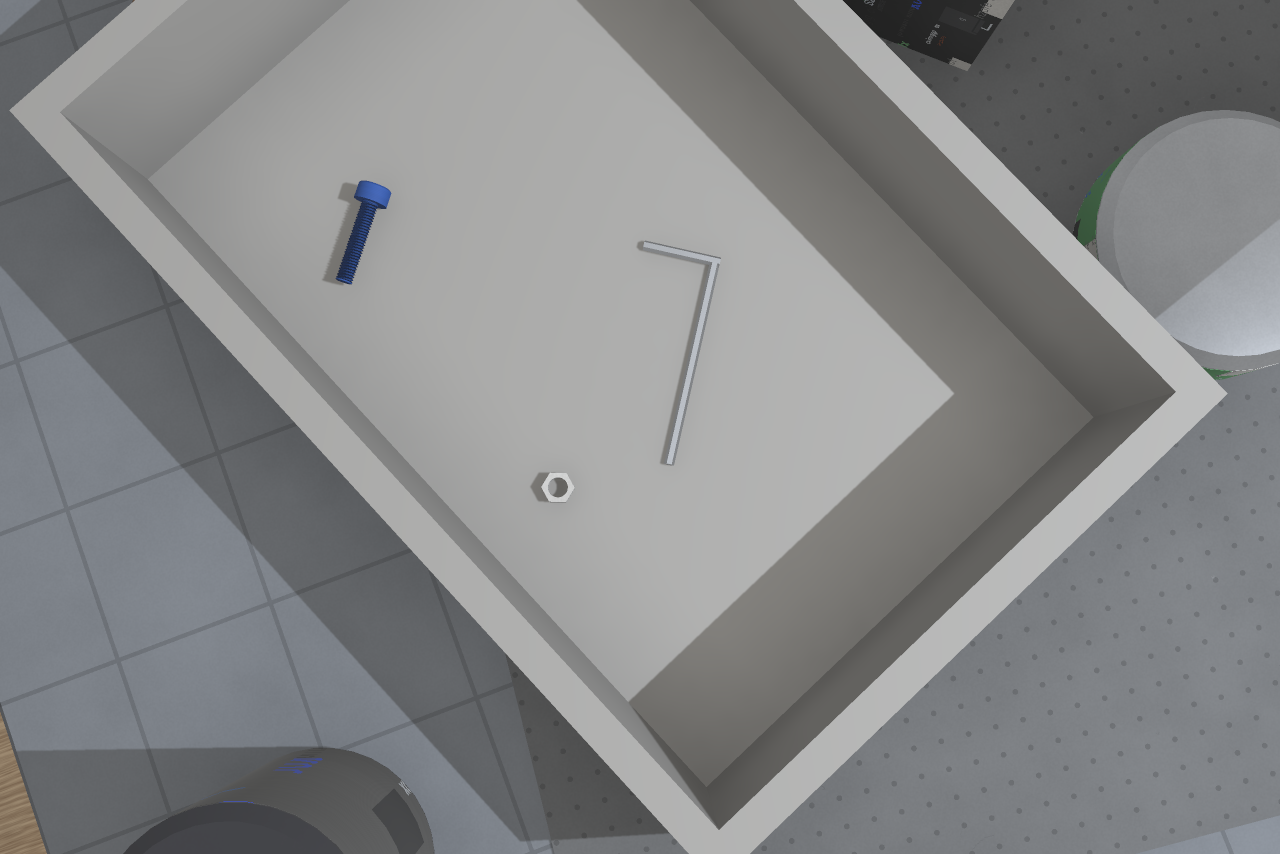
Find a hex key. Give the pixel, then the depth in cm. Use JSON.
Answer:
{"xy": [696, 335], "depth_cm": 46.6}

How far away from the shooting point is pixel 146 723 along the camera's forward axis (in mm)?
461

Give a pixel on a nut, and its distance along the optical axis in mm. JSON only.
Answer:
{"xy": [550, 480], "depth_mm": 459}

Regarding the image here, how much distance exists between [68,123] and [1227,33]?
382 millimetres

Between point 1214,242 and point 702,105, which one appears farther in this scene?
point 702,105

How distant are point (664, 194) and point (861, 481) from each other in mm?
118

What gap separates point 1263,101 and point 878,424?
176 millimetres

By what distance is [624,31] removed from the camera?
47.9cm

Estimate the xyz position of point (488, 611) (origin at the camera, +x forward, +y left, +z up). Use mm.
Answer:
(389, 43, -52)

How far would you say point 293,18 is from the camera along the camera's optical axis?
461 mm

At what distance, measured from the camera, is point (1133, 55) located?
48.1 cm

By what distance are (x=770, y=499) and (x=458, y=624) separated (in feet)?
0.370

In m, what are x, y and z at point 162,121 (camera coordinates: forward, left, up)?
(0.450, 0.155, 0.099)

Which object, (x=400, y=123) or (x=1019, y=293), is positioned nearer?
(x=1019, y=293)

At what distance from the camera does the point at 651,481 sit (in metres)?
0.464

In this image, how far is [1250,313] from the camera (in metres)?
0.437

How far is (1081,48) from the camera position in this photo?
48.1 centimetres

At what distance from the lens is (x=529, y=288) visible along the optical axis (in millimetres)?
470
